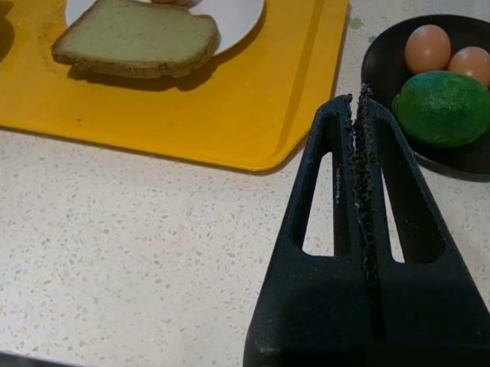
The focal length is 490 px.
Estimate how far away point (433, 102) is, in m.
0.387
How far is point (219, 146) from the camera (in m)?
0.425
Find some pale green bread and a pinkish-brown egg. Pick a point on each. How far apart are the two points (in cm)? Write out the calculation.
Pale green bread: pixel (134, 39), depth ~ 45.9 cm
Pinkish-brown egg: pixel (472, 63), depth ~ 43.6 cm
Difference across the image ~ 31.3 cm
Depth difference = 45.9 - 43.6 = 2.3 cm
Distance = sqrt(difference across the image**2 + depth difference**2) = sqrt(31.3**2 + 2.3**2) = 31.4 cm
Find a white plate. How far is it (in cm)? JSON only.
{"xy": [231, 1], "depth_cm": 51.6}
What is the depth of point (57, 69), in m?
0.468
